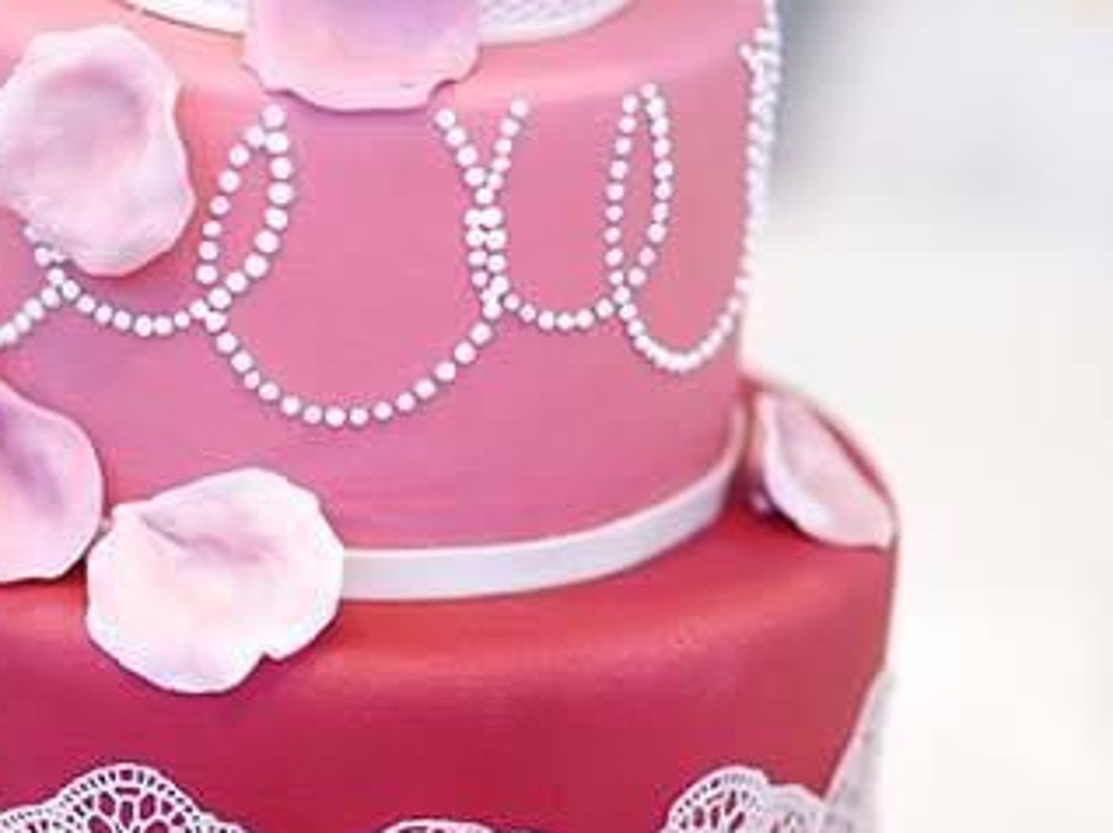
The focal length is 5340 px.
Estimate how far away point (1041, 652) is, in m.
1.65
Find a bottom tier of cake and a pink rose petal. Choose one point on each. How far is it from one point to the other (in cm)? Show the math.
Bottom tier of cake: at (348, 827), depth ≈ 117.1 cm
Pink rose petal: at (215, 579), depth ≈ 117.2 cm
Offset in the image plane ≈ 6.2 cm
Depth offset = 117.2 − 117.1 = 0.1 cm
Total distance = √(offset in the image plane² + depth offset²) = √(6.2² + 0.1²) = 6.2 cm
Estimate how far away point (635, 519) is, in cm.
121.2
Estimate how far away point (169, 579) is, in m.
1.18
